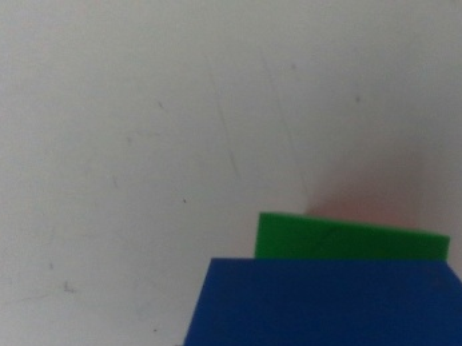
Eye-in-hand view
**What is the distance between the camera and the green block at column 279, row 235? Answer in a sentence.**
The depth is 18.7 centimeters.

